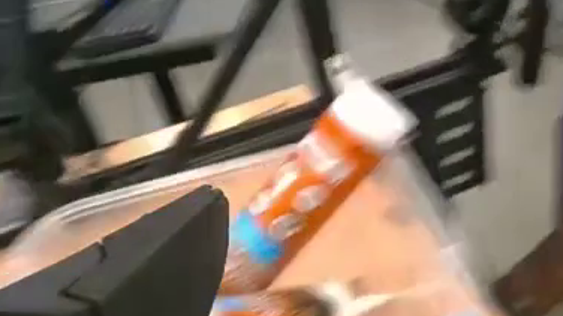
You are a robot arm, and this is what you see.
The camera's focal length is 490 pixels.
object width the plainer orange tube: 0.044 m.
the plainer orange tube size along longest axis: 0.158 m.
the plainer orange tube camera range: 0.285 m.
